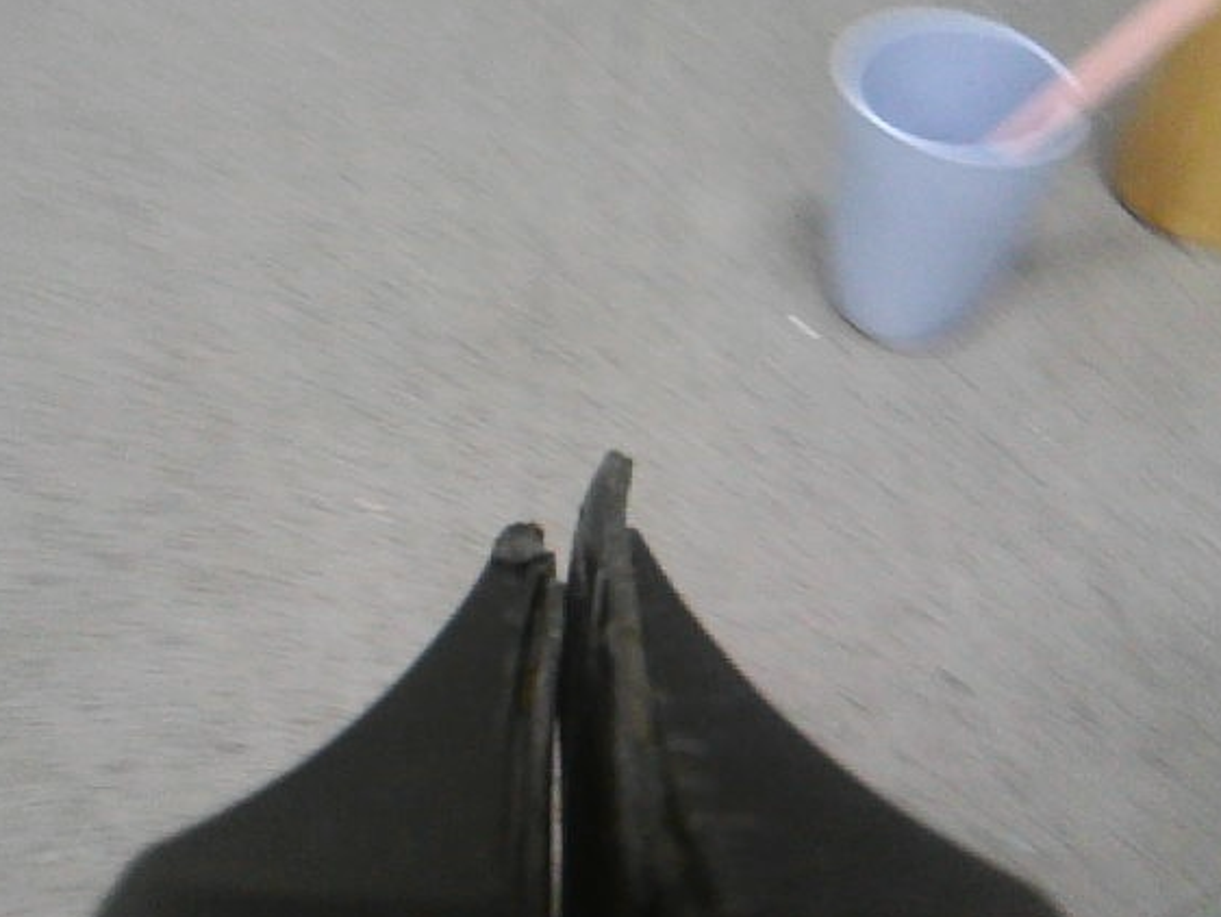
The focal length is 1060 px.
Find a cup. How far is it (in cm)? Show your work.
Position in the image: (935, 203)
Opposite edges: (959, 11), (959, 322)
Span in pixels = 322 − 11 = 311 px
Actual span ≈ 11.4 cm
Distance = focal length × actual span / span in pixels = 1060 × 11.4 / 311 = 38.9 cm
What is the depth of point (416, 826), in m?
0.061
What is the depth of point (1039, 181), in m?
0.359
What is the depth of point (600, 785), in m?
0.081
